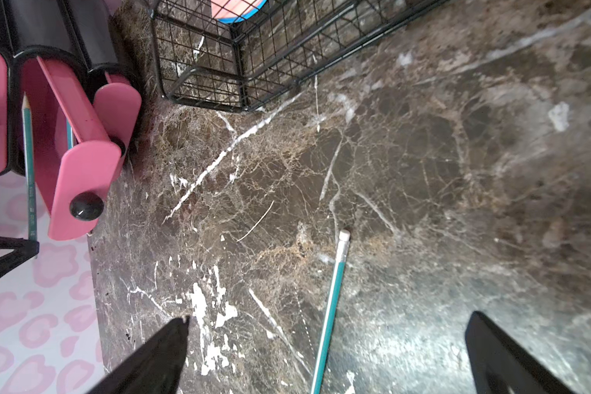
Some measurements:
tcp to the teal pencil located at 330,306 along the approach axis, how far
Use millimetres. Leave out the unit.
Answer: 69
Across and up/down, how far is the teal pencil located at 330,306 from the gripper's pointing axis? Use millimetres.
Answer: right by 8, down by 67
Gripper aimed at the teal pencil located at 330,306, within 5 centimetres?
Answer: No.
